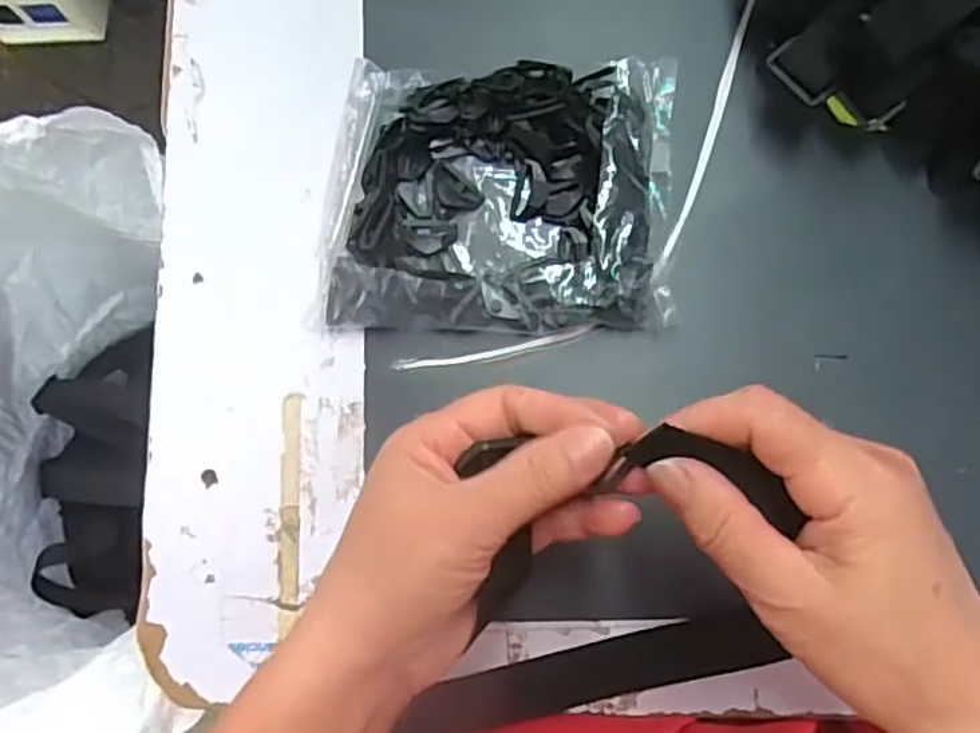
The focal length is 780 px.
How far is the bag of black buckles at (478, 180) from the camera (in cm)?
39.2
